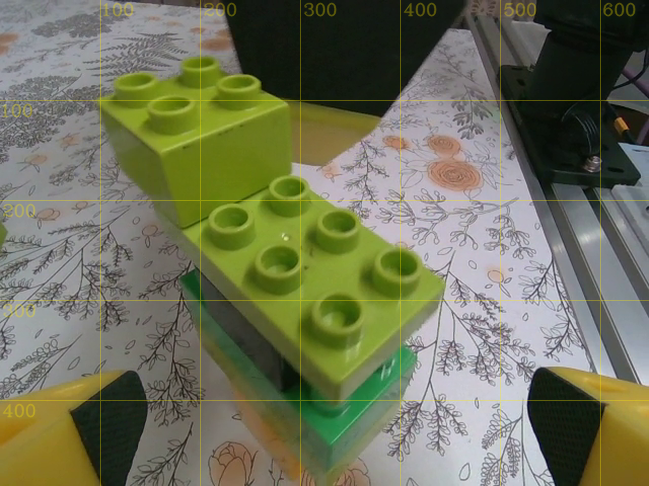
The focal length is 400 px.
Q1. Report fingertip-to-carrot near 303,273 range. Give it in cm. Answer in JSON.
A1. {"estimate_cm": 3.5}

